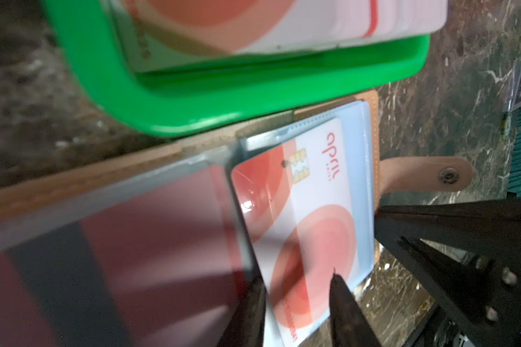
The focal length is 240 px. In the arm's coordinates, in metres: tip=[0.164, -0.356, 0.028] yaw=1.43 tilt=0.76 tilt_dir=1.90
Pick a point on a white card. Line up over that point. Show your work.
White card: pixel (315, 212)
Spot straight below the gripper: (288, 281)
Error right in the image ≈ 0.014 m
Error up in the image ≈ 0.025 m
Image right, in the arm's axes = (cos(yaw), sin(yaw)) = (cos(1.43), sin(1.43)) = (0.140, 0.990)
Image up, in the arm's axes = (-sin(yaw), cos(yaw)) = (-0.990, 0.140)
Move = error right × image right + error up × image up = 0.014 × (0.140, 0.990) + 0.025 × (-0.990, 0.140) = (-0.023, 0.017) m
Goal = tip + move = (0.164, -0.356) + (-0.023, 0.017) = (0.141, -0.339) m
Distance to move = √((-0.023)² + 0.017²) = 0.029 m
Lined up before moving (within 0.02 m)? 0.029 ≥ 0.02, so no
